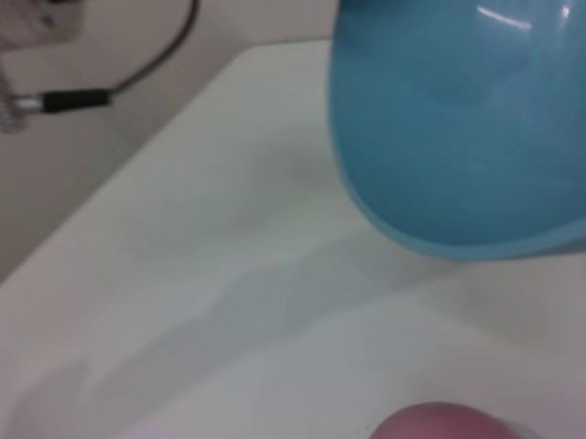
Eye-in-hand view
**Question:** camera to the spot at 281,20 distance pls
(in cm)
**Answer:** I'd estimate 63.0 centimeters.

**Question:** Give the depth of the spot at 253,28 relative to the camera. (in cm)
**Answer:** It's about 67.3 centimeters away.

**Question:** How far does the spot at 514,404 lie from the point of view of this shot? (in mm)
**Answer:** It's 244 millimeters away.

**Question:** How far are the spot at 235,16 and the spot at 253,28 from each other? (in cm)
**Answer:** Estimated: 2.4 centimeters.

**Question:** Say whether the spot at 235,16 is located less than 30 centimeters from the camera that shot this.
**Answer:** No.

